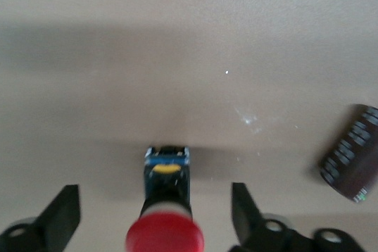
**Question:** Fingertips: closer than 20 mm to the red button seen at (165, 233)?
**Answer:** No.

